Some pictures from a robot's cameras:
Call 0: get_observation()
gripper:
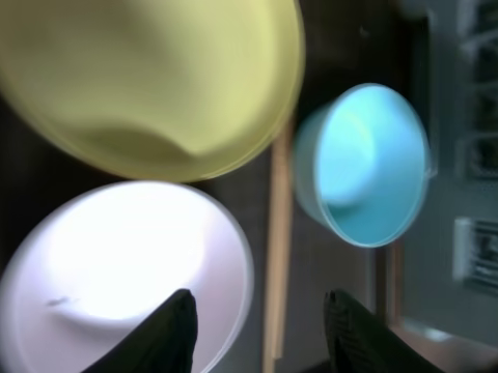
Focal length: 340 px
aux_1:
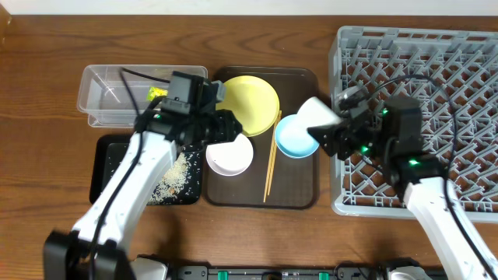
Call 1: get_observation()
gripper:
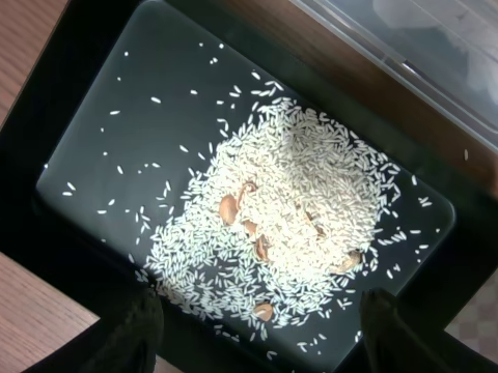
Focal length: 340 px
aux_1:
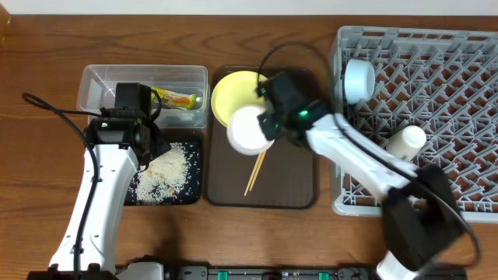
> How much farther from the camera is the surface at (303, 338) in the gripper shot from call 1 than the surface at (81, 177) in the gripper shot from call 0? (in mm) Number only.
37
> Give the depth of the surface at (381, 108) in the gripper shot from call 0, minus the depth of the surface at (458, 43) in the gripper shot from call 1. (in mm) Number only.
91
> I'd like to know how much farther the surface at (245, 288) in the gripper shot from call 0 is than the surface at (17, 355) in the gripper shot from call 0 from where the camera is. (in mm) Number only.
49
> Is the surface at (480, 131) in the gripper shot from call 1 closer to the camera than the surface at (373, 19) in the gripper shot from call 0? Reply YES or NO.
YES
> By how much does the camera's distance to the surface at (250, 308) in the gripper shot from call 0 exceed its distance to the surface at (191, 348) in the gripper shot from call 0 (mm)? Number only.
162
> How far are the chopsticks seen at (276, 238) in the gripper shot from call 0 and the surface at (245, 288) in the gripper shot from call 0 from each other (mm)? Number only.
69
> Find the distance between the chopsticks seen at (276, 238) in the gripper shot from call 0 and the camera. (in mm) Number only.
264
